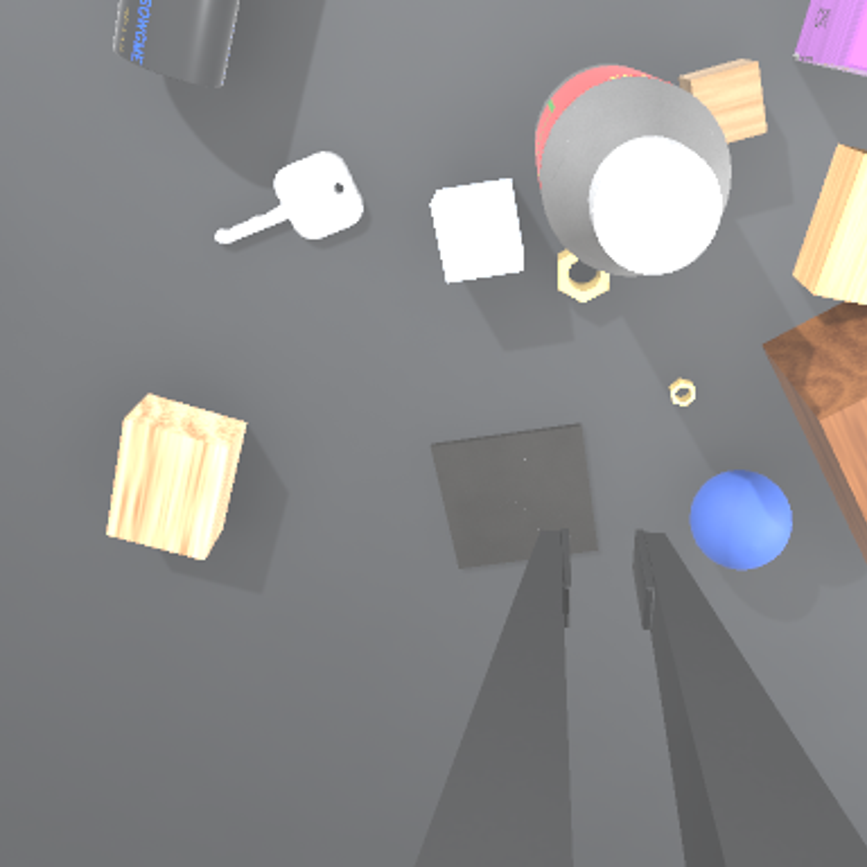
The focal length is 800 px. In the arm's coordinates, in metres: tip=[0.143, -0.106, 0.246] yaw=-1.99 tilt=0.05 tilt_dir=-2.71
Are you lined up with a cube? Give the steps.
Cube: at (477, 231)
Where the gripper would land: (550, 237)
Gap right in the image ≈ -0.027 m
Gap up in the image ≈ 0.009 m
Image right, in the arm's axes = (cos(yaw), sin(yaw)) = (cos(-1.99), sin(-1.99)) = (-0.407, -0.913)
Image up, in the arm's axes = (-sin(yaw), cos(yaw)) = (0.913, -0.407)
Move = gap right · image right + gap up · image up = -0.027 · (-0.407, -0.913) + 0.009 · (0.913, -0.407) = (0.019, 0.021) m
New position = tip + move = (0.143, -0.106) + (0.019, 0.021) = (0.162, -0.085) m
Distance to move = √(0.019² + 0.021²) = 0.028 m
Lined up (within 0.02 m)? 0.028 ≥ 0.02, so no
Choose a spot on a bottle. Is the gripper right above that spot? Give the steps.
Bottle: at (640, 181)
Where the gripper would land: (550, 237)
Gap right in the image ≈ 0.015 m
Gap up in the image ≈ 0.043 m
Image right, in the arm's axes = (cos(yaw), sin(yaw)) = (cos(-1.99), sin(-1.99)) = (-0.407, -0.913)
Image up, in the arm's axes = (-sin(yaw), cos(yaw)) = (0.913, -0.407)
Move = gap right · image right + gap up · image up = 0.015 · (-0.407, -0.913) + 0.043 · (0.913, -0.407) = (0.033, -0.031) m
New position = tip + move = (0.143, -0.106) + (0.033, -0.031) = (0.176, -0.137) m
Distance to move = √(0.033² + (-0.031)²) = 0.045 m
Lined up (within 0.02 m)? 0.045 ≥ 0.02, so no
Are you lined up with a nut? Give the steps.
Nut: at (576, 287)
Where the gripper would land: (550, 237)
Gap right in the image ≈ 0.011 m
Gap up in the image ≈ -0.017 m
Image right, in the arm's axes = (cos(yaw), sin(yaw)) = (cos(-1.99), sin(-1.99)) = (-0.407, -0.913)
Image up, in the arm's axes = (-sin(yaw), cos(yaw)) = (0.913, -0.407)
Move = gap right · image right + gap up · image up = 0.011 · (-0.407, -0.913) + (-0.017) · (0.913, -0.407) = (-0.020, -0.003) m
New position = tip + move = (0.143, -0.106) + (-0.020, -0.003) = (0.123, -0.109) m
Distance to move = √((-0.020)² + (-0.003)²) = 0.02022 m
Lined up (within 0.02 m)? 0.02022 ≥ 0.02, so no
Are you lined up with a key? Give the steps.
Key: at (308, 199)
Where the gripper would land: (550, 237)
Gap right in the image ≈ -0.090 m
Gap up in the image ≈ 0.015 m
Image right, in the arm's axes = (cos(yaw), sin(yaw)) = (cos(-1.99), sin(-1.99)) = (-0.407, -0.913)
Image up, in the arm's axes = (-sin(yaw), cos(yaw)) = (0.913, -0.407)
Move = gap right · image right + gap up · image up = -0.090 · (-0.407, -0.913) + 0.015 · (0.913, -0.407) = (0.050, 0.076) m
New position = tip + move = (0.143, -0.106) + (0.050, 0.076) = (0.193, -0.030) m
Distance to move = √(0.050² + 0.076²) = 0.091 m
Lined up (within 0.02 m)? 0.091 ≥ 0.02, so no
